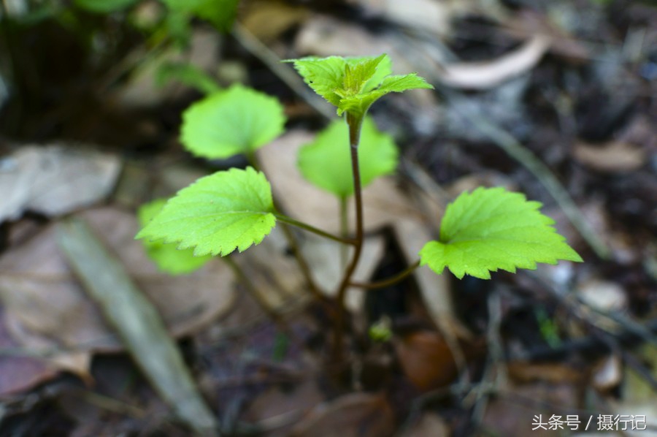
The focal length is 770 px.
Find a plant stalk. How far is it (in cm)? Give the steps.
Position in the image: (359, 234)
Edges: (339, 362), (361, 116)
Size in pixels = sqrt((361 - 339)**2 + (362 - 116)**2) = 247 px
True size ~ 6.1 cm
Distance from the camera = focal length * true size / size in pixels = 770 * 6.1 / 247 = 19.0 cm
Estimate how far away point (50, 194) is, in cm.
28.1
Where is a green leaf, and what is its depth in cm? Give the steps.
Position in the image: (494, 236)
Edges: (423, 248), (561, 236)
Size in pixels = sqrt((561 - 423)**2 + (248 - 236)**2) = 139 px
True size ~ 3.4 cm
Distance from the camera = focal length * true size / size in pixels = 770 * 3.4 / 139 = 18.8 cm
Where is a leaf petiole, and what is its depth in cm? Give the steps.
Position in the image: (313, 229)
Edges: (274, 215), (354, 244)
Size in pixels = sqrt((354 - 274)**2 + (244 - 215)**2) = 85 px
True size ~ 2.1 cm
Distance from the camera = focal length * true size / size in pixels = 770 * 2.1 / 85 = 19.0 cm
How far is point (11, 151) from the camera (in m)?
0.289
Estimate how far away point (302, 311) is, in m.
0.276
